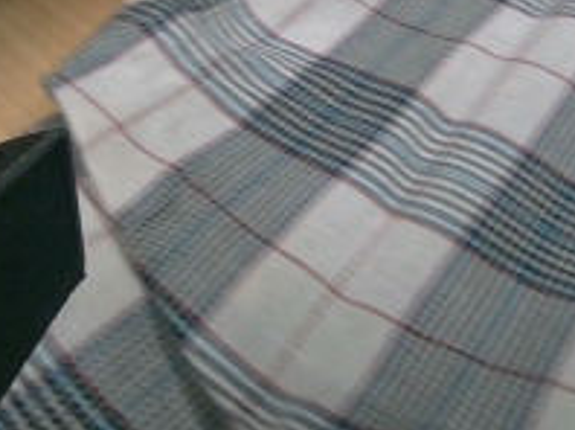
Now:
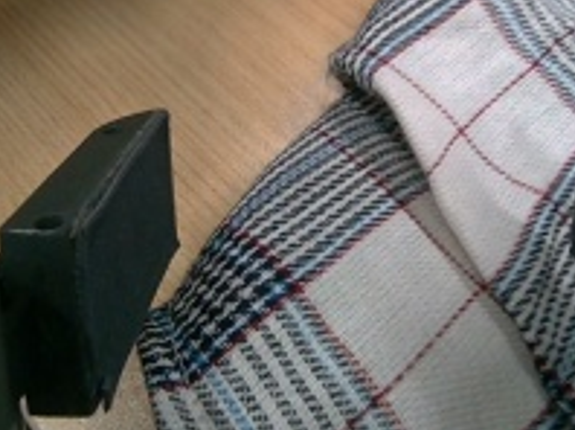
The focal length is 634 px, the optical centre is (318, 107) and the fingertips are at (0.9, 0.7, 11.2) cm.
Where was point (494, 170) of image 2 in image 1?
[142, 151]
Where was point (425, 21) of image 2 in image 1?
[107, 54]
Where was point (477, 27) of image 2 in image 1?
[150, 58]
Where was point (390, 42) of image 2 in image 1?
[78, 69]
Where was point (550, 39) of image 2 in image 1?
[209, 64]
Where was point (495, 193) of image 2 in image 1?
[137, 166]
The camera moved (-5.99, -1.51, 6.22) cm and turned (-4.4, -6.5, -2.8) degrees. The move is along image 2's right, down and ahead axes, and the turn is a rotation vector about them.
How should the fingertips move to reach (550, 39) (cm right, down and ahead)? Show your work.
Match in image 1: (209, 64)
Lens distortion: small
Without the rotation = (209, 64) rotated by (4.4, 6.5, 2.8) degrees = (285, 12)
Disparity in x = 285 - 550 = -265 px
Pixels from centre = 285 - 318 = -33 px
Depth = (focal length * move right - pixels from centre * move ahead) / disparity = (634 * (-5.99) - (-33) * 6.22) / (-265) = (-3797.66 - (-205.26)) / (-265) = -3592.4 / (-265) = 13.6 cm
Right of the camera = (x - centre x) * depth / focal length = (550 - 318) * 13.6 / 634 = 5.0 cm
Down from the camera = (y - centre y) * depth / focal length = (39 - 107) * 13.6 / 634 = -1.5 cm
From the fingertips = (right, down, depth) - fingertips = (5.0, -1.5, 13.6) - (0.9, 0.7, 11.2) = (4.1, -2.2, 2.4) cm
Between the fingers? no
